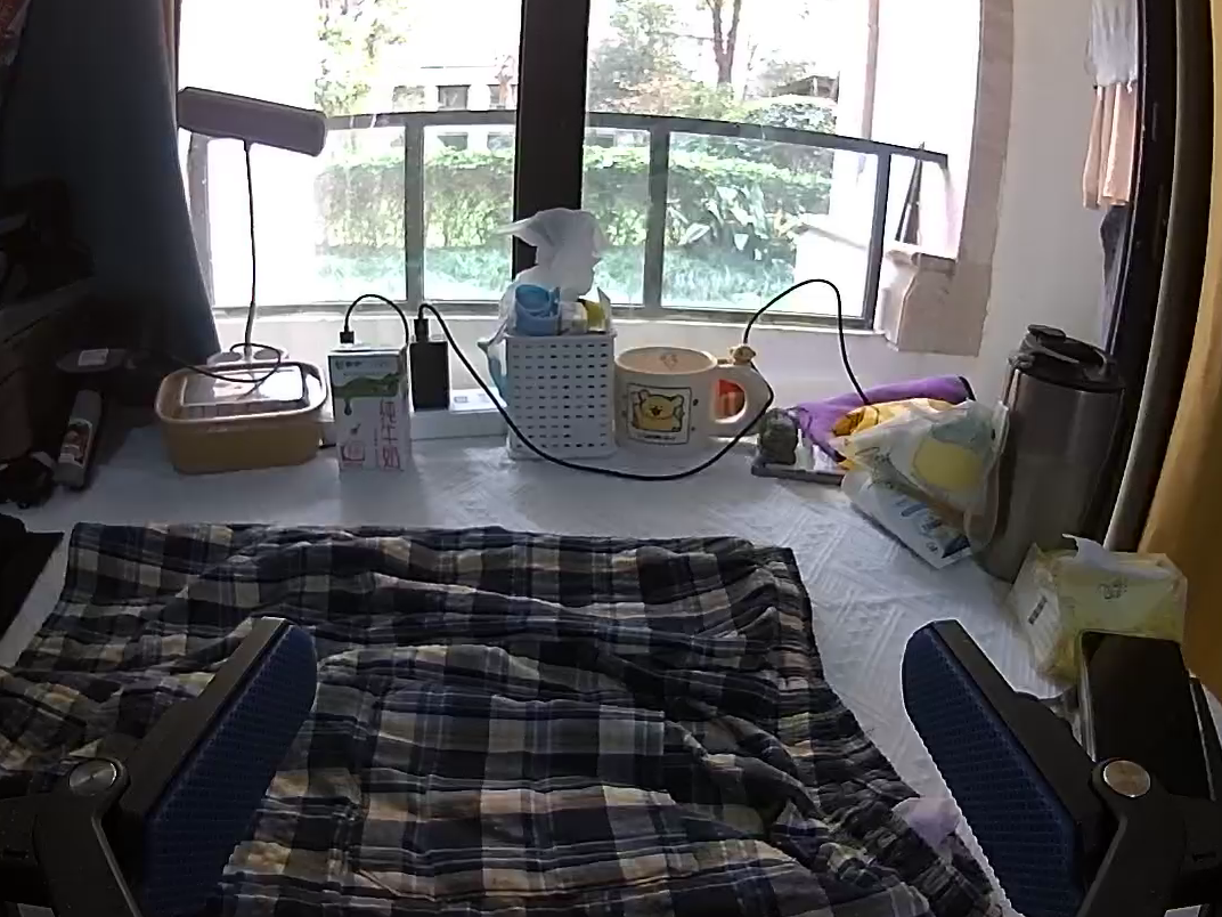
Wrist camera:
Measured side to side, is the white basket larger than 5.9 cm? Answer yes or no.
Yes.
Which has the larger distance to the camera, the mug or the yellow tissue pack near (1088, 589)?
The mug.
